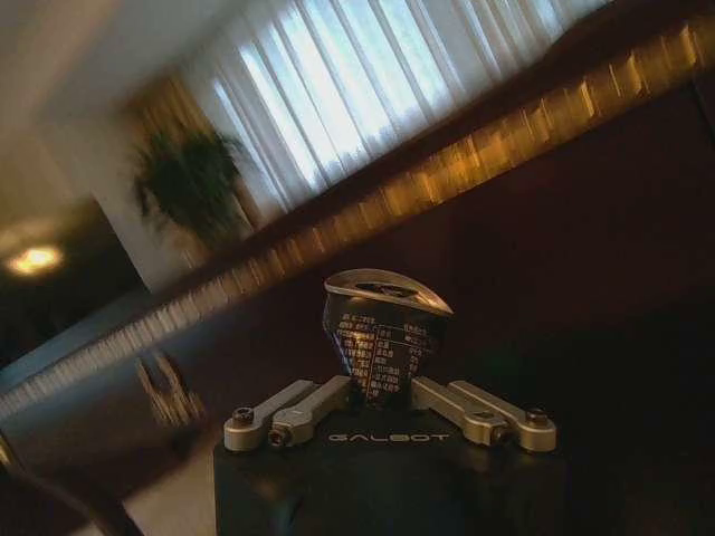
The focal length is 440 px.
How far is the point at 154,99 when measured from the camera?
9.984 ft

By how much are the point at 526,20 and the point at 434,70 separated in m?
0.495

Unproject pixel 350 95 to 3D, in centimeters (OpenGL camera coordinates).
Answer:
(-0.8, 103.8, -260.3)

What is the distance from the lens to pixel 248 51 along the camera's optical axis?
280.5 centimetres

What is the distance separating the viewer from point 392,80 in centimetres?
247.1

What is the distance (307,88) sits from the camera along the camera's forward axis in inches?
106.52

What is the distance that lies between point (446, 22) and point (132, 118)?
2.271 m

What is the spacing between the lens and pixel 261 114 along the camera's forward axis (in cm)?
291.2

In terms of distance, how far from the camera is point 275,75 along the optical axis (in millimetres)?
2775

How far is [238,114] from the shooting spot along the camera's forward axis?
2994 millimetres

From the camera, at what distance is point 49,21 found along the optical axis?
2.198 metres

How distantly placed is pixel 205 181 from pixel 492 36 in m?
1.651

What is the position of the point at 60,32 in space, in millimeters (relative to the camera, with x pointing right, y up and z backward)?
(-1480, 1205, -2213)
